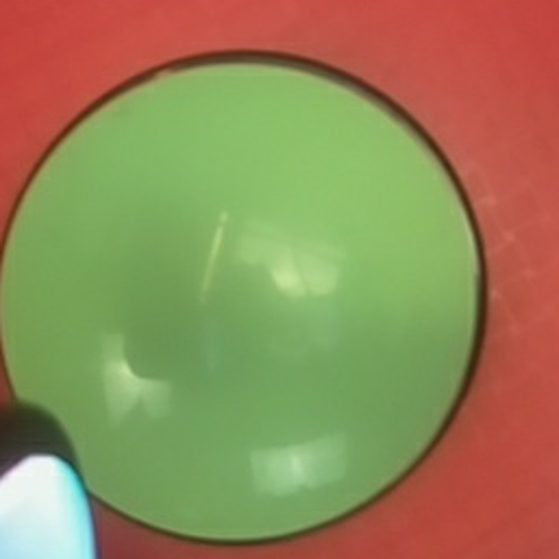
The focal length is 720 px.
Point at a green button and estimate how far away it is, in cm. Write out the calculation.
Position in the image: (240, 294)
Edges: (96, 109), (393, 484)
Size in the image = √((393 − 96)² + (484 − 109)²) = 478 px
Real size ≈ 7.1 cm
Distance from the camera = focal length × real size ÷ size in the image = 720 × 7.1 ÷ 478 = 10.7 cm
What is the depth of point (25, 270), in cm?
10.3
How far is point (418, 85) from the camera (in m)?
0.146
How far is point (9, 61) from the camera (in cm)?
13.7
